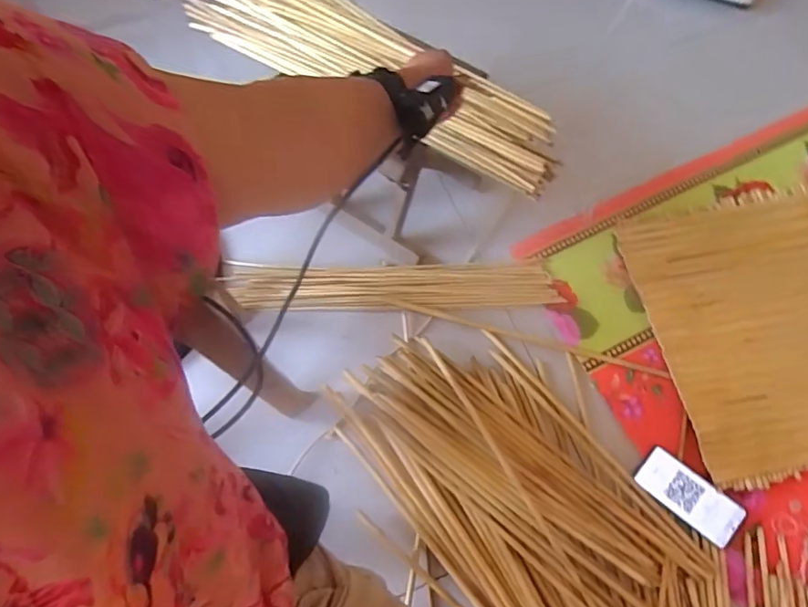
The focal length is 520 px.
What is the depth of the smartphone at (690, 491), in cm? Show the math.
Opposite edges: (642, 463), (736, 532)
Real size across the line of sight ≈ 17.8 cm
Size in the image = √((736 − 642)² + (532 − 463)²) = 117 px
Depth = focal length × real size / size in the image = 520 × 17.8 / 117 = 79.1 cm
